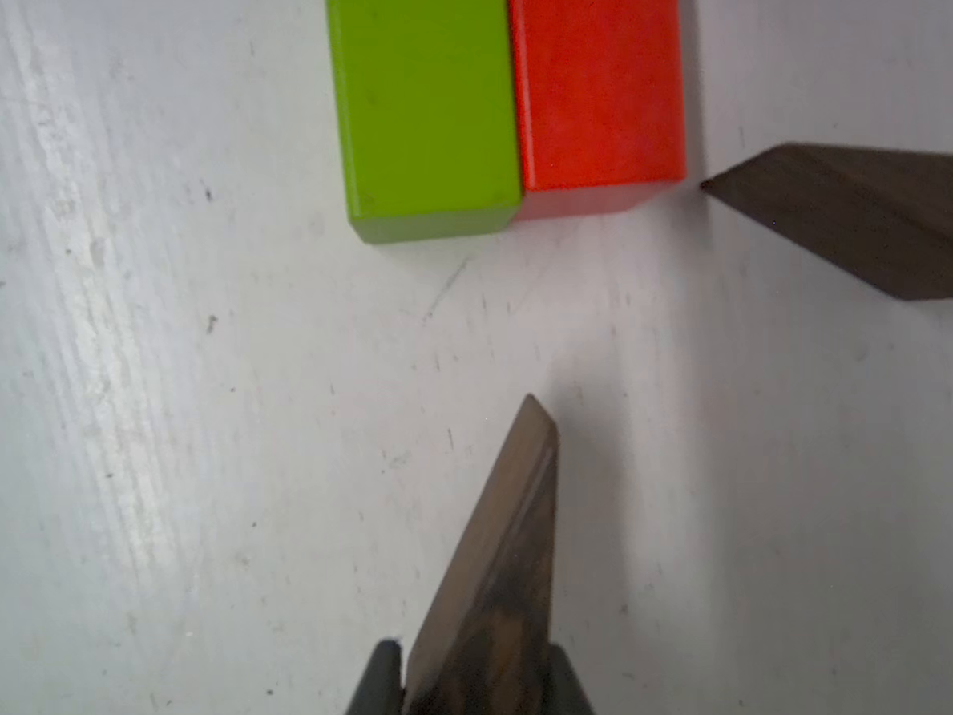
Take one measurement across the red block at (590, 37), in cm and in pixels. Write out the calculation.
True size ~ 3.0 cm
Edge pixels: (512, 42), (680, 33)
Size in pixels = sqrt((680 - 512)**2 + (42 - 33)**2) = 168 px
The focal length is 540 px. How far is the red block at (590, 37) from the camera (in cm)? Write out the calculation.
Depth = focal length * true size / size in pixels = 540 * 3.0 / 168 = 9.6 cm
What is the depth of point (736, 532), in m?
0.14
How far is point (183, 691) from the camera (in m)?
0.12
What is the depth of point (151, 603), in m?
0.12
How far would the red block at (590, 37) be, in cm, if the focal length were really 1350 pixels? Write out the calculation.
Depth = focal length * true size / size in pixels = 1350 * 3.0 / 168 = 24.1 cm
